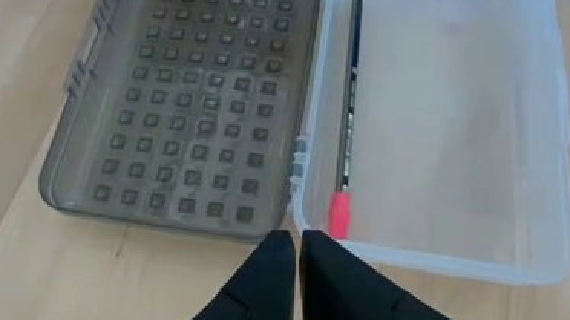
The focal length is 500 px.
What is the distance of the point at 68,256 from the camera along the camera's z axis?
10.59 inches

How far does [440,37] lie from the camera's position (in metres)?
0.34

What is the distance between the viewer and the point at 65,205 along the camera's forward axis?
0.26m

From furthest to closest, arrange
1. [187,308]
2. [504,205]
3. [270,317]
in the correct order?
[504,205], [187,308], [270,317]

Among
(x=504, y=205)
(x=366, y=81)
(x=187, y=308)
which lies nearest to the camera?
(x=187, y=308)

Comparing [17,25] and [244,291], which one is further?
[17,25]

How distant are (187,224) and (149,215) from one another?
23 mm

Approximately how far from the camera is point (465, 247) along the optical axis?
0.28 m

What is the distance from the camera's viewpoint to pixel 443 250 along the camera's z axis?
0.27 meters

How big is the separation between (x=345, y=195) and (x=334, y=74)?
82 millimetres

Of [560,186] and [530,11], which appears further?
[530,11]

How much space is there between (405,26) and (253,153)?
14.0 cm

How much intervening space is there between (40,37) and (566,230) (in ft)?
1.16

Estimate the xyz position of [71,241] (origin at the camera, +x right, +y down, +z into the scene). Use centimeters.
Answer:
(-12.2, 4.6, 27.3)

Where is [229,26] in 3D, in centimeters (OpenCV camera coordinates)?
(-3.8, -8.8, 32.9)

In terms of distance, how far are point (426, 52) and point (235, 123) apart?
0.14m

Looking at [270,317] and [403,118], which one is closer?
[270,317]

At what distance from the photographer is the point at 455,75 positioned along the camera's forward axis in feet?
1.06

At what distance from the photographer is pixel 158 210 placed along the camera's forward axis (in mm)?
273

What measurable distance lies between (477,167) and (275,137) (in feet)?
0.39

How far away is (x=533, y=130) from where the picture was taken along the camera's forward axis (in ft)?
1.01

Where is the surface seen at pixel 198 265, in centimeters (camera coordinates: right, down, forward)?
(-4.8, 5.8, 26.9)

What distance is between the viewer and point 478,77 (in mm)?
324
